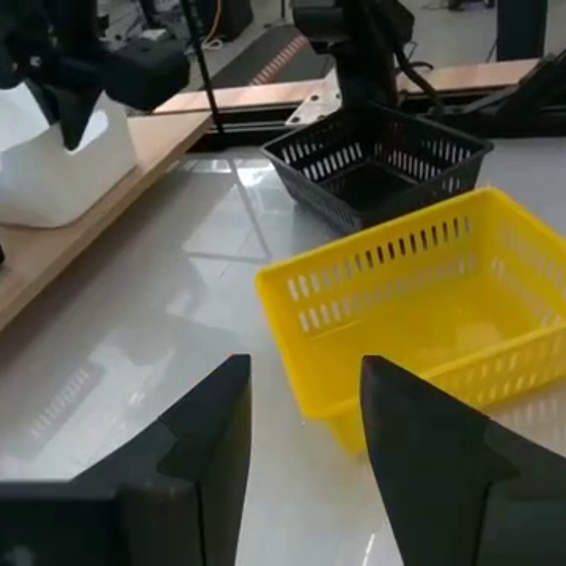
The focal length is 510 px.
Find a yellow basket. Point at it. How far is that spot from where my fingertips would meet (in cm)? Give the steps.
Where the fingertips would meet: pixel (307, 377), depth: about 11.0 cm
Yellow basket: pixel (444, 307), depth: about 32.9 cm
Ahead = object depth - fingertip depth = 32.9 - 11.0 = 21.9 cm
Right of the fingertips: about 10.8 cm
Down from the fingertips: about -0.7 cm
Straight-line distance = sqrt(ahead^2 + right^2 + down^2) = sqrt(21.9^2 + 10.8^2 + (-0.7)^2) = 24.4 cm
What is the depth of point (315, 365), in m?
0.319
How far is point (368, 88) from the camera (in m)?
0.468
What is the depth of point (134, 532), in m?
0.036
